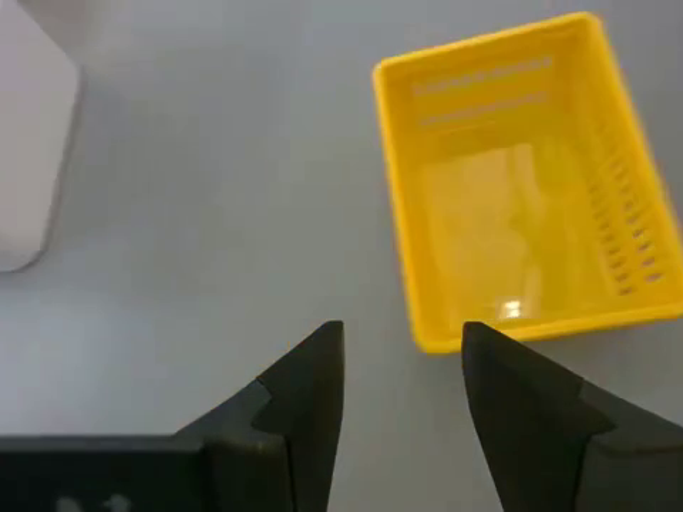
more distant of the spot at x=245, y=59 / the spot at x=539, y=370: spot at x=245, y=59
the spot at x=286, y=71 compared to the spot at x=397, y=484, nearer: spot at x=397, y=484
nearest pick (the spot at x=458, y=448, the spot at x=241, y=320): spot at x=458, y=448
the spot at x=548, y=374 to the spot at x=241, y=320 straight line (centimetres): 23.3
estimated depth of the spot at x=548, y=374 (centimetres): 7.5
